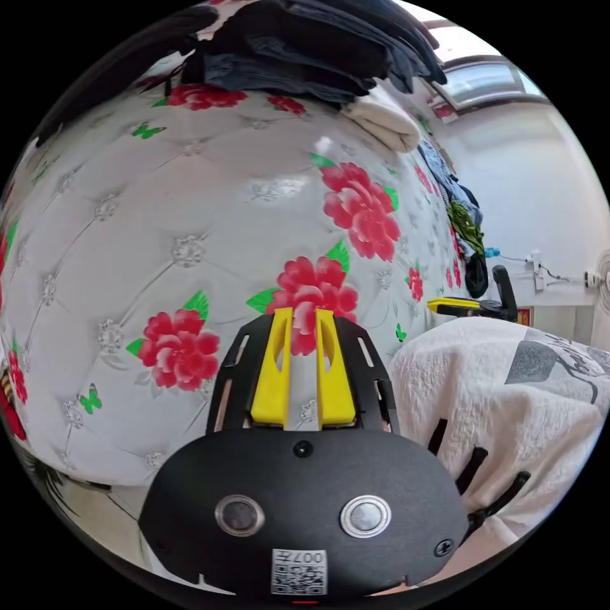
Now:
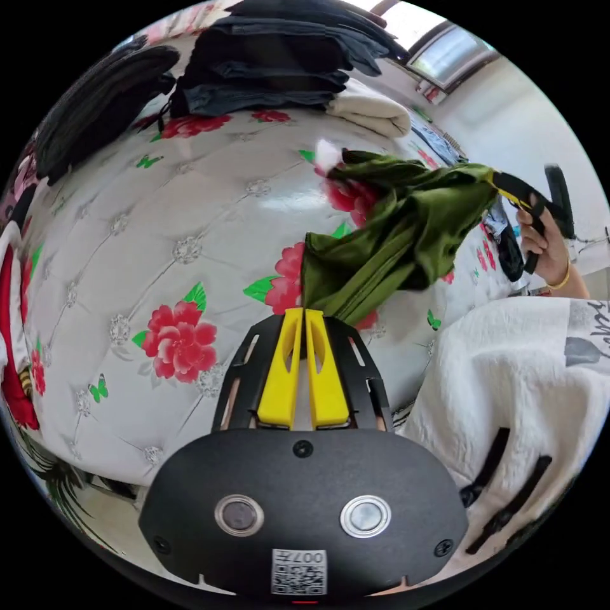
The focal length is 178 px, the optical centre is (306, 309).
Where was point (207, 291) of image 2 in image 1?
[210, 300]
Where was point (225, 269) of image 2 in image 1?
[229, 278]
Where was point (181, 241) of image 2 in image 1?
[181, 239]
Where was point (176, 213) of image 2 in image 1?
[176, 204]
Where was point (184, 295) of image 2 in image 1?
[185, 302]
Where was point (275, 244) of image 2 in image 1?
[279, 256]
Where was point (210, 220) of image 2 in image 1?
[214, 219]
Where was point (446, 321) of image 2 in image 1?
[411, 334]
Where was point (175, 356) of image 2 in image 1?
[176, 366]
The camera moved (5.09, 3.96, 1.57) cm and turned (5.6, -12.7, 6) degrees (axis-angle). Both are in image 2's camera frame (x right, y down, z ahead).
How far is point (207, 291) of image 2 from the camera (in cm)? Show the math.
Match in image 1: (210, 300)
Lens distortion: too large to triangulate
Estimated depth ≈ 19.2 cm
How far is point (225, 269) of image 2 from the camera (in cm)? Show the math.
Match in image 1: (229, 278)
Lens distortion: too large to triangulate
Estimated depth ≈ 20.2 cm
